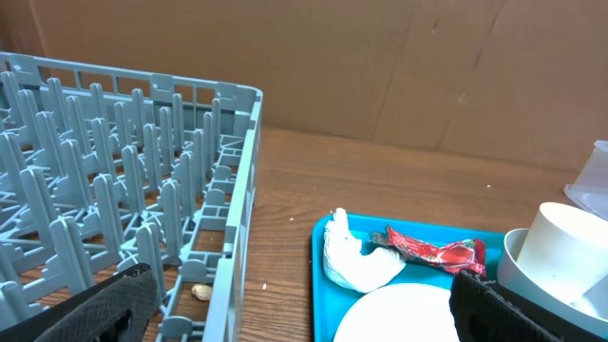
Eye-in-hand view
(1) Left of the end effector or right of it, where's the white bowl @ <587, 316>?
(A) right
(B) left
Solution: A
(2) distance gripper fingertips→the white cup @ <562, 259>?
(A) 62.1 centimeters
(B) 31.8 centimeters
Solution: B
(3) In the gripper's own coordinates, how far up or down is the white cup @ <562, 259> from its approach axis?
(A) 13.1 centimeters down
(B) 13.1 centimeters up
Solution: A
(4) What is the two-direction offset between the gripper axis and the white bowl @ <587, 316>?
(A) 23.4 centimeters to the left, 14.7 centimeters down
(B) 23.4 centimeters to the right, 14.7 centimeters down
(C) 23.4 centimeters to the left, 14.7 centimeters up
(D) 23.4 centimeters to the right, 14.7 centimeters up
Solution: B
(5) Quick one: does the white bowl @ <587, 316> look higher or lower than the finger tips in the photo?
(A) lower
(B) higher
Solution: A
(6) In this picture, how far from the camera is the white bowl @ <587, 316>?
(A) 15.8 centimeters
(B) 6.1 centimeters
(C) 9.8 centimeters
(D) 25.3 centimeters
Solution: D
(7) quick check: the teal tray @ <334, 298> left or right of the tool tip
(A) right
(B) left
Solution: A
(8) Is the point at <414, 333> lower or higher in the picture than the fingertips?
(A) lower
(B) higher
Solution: A
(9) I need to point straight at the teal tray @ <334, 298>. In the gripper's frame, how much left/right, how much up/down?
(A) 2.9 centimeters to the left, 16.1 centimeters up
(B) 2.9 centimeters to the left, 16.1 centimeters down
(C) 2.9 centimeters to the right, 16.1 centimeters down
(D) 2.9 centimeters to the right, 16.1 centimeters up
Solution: C
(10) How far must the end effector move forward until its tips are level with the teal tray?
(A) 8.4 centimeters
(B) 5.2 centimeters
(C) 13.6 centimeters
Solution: C
